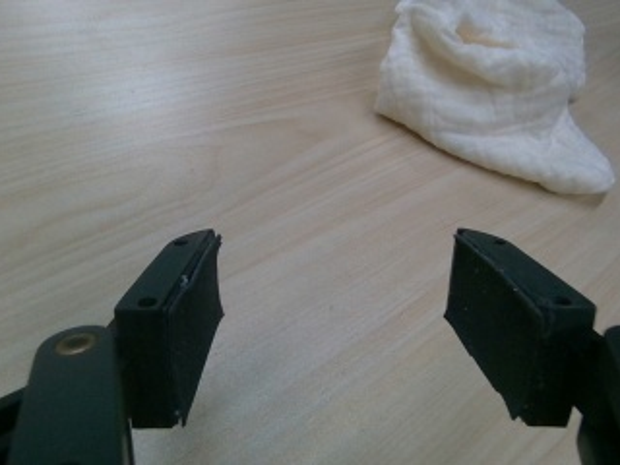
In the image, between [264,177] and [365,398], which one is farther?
[264,177]

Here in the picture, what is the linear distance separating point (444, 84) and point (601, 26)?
31.4cm

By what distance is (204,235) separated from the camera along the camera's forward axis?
0.320ft

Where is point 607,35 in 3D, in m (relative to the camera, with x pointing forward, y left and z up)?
(0.412, -0.285, 0.189)

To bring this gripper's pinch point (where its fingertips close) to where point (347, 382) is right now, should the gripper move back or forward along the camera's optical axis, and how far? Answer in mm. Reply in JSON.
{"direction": "forward", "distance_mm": 31}

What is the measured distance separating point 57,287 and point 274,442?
0.292 ft

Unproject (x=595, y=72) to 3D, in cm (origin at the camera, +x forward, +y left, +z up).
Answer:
(35.2, -23.5, 13.1)

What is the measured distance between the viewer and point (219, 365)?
13.8 cm

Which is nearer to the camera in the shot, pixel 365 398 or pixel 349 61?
pixel 365 398

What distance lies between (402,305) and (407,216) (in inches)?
1.93

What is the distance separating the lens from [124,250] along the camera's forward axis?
0.507ft

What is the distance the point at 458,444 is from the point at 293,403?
57 millimetres

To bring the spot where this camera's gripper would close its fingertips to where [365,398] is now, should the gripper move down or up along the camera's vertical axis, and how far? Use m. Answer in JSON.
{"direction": "down", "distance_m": 0.048}

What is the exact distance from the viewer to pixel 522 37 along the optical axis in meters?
0.25

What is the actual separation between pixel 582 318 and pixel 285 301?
4.10 inches

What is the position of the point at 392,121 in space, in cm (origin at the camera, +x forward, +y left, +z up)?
(24.4, -4.7, 6.4)

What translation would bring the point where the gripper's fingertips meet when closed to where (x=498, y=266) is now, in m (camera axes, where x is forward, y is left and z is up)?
(-0.031, -0.031, 0.001)

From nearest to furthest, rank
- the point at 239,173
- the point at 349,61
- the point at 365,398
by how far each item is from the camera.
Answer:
the point at 365,398
the point at 239,173
the point at 349,61

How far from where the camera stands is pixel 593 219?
0.23 meters

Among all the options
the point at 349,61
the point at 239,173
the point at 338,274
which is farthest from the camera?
the point at 349,61

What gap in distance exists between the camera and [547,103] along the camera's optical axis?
0.815 feet

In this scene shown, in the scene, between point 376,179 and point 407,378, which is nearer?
point 407,378

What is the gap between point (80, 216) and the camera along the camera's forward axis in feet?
0.52

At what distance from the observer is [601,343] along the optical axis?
0.221ft

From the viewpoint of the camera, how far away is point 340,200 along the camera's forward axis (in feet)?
0.64

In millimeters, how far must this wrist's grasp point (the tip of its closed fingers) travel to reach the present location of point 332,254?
62

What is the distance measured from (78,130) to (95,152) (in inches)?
0.62
